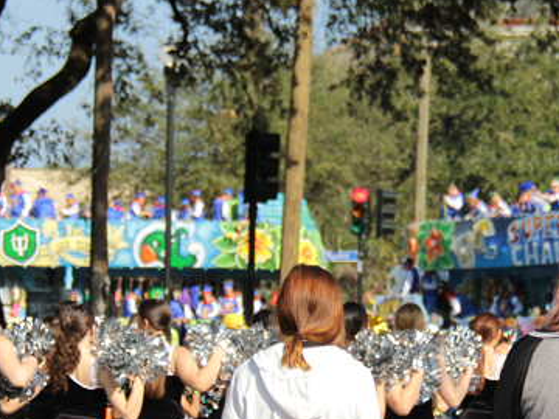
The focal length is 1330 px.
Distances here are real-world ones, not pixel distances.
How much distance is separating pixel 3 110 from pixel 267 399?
46.9ft

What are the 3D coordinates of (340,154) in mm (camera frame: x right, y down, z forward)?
(2155, -1926, 46858)

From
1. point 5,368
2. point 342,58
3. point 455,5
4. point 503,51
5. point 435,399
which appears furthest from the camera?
point 342,58

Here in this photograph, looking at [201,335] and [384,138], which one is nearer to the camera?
[201,335]

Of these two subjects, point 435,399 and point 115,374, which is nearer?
point 115,374

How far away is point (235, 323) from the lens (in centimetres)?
2333

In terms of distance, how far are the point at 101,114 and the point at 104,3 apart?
3.86 ft

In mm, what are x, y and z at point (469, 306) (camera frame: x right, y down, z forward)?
(3937, 2008, 27445)

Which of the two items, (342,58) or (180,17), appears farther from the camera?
(342,58)

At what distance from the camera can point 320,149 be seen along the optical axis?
46.6 meters

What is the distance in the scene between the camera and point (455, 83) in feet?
67.6

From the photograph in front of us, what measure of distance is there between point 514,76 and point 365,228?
26.2 metres

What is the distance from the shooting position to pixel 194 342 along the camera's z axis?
22.0ft

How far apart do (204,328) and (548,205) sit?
20140 millimetres

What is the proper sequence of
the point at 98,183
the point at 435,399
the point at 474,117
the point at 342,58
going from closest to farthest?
the point at 435,399 < the point at 98,183 < the point at 474,117 < the point at 342,58

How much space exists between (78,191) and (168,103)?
44.4 m

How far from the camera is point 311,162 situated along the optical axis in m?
45.6

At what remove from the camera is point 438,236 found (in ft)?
93.5

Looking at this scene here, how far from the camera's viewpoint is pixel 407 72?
734 inches

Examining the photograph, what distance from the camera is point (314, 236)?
97.2 feet

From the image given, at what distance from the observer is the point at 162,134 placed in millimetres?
44994

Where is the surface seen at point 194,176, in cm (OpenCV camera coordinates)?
(-273, -107, 4324)

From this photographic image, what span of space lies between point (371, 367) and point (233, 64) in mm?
12245
